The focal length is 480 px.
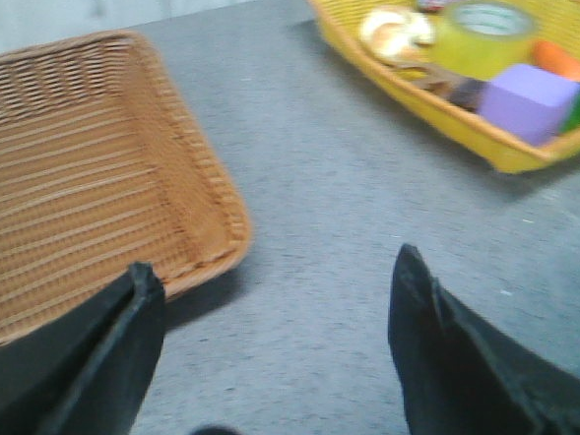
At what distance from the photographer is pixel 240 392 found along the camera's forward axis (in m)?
0.319

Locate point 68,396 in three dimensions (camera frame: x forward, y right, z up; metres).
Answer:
(0.073, -0.032, -0.026)

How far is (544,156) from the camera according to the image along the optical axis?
1.177 feet

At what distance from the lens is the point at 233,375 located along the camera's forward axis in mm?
326

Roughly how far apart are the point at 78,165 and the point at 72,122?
71mm

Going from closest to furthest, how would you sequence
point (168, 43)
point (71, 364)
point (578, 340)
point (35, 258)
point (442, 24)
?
point (71, 364) → point (578, 340) → point (35, 258) → point (442, 24) → point (168, 43)

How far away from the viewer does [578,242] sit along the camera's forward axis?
403mm

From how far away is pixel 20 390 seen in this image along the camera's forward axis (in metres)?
0.065

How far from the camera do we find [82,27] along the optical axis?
0.630 metres

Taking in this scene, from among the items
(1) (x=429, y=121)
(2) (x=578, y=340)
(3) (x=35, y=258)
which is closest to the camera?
(2) (x=578, y=340)

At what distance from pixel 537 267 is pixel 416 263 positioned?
0.325 m

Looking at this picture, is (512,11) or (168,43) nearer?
(512,11)

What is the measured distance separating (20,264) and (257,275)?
17.9 cm

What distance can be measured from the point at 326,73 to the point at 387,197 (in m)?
0.216

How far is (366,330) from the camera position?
0.349 metres

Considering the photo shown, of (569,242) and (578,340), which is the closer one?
(578,340)

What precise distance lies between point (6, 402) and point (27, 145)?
469 mm

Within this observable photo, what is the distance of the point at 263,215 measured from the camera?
0.422 meters

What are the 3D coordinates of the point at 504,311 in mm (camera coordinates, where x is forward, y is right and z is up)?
(359, 156, -68)

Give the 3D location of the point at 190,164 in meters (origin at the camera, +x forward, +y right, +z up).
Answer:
(0.381, -0.079, 0.042)

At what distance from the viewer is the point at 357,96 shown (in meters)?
0.544

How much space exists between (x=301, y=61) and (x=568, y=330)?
1.360 feet

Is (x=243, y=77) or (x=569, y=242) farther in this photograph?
(x=243, y=77)
